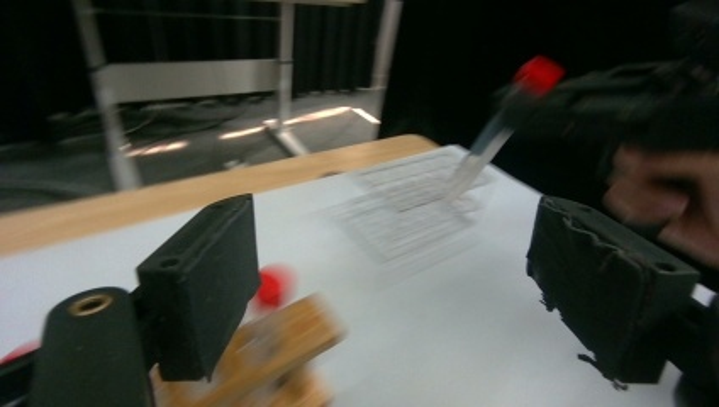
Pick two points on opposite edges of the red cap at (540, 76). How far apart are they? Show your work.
Actual span ~ 2.2 cm
Opposite edges: (527, 63), (551, 87)
Span in pixels = sqrt((551 - 527)**2 + (87 - 63)**2) = 34 px
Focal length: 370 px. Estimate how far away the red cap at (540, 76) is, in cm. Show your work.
Distance = focal length * actual span / span in pixels = 370 * 2.2 / 34 = 23.9 cm
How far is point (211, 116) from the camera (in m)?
2.026
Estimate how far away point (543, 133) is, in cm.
23.7
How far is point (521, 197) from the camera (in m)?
0.553
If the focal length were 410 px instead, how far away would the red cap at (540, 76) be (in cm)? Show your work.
Distance = focal length * actual span / span in pixels = 410 * 2.2 / 34 = 26.5 cm
